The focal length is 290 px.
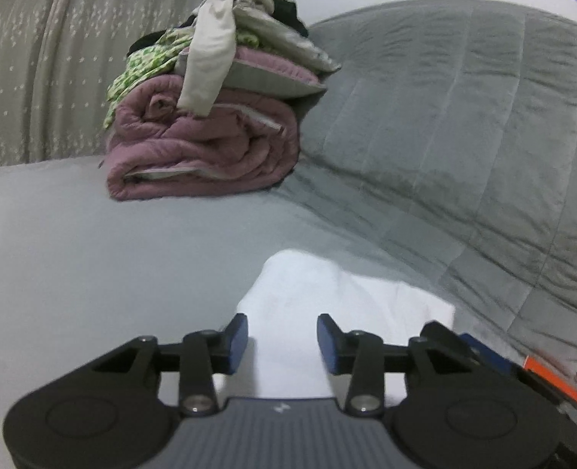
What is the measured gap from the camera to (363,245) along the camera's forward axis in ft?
1.656

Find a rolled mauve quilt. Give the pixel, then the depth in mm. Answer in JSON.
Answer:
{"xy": [204, 155], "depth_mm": 662}

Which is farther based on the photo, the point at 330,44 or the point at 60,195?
the point at 330,44

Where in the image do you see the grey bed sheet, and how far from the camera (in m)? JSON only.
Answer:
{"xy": [92, 250], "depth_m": 0.357}

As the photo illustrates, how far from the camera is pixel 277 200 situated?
2.314 ft

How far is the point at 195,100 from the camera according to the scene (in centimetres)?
54.7

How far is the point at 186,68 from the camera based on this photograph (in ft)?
1.847

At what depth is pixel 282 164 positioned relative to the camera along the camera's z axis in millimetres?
797

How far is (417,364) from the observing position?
7.4cm

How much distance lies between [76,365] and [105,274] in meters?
0.156

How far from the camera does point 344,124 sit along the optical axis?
2.161 feet

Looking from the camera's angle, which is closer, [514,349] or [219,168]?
[514,349]

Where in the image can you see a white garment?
(341,300)

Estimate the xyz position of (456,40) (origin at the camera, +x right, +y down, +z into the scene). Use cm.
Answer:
(35.7, -41.9, 42.6)

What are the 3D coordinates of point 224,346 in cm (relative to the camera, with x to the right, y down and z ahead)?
(-2.3, 3.9, 9.4)

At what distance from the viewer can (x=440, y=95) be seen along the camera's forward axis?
465 millimetres

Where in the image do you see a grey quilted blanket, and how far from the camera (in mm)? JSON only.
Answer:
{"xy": [456, 116], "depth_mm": 433}

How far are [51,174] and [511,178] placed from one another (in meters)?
1.189

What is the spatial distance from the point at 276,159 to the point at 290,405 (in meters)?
0.769

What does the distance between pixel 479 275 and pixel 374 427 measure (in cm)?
41.8

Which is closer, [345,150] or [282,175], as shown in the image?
[345,150]
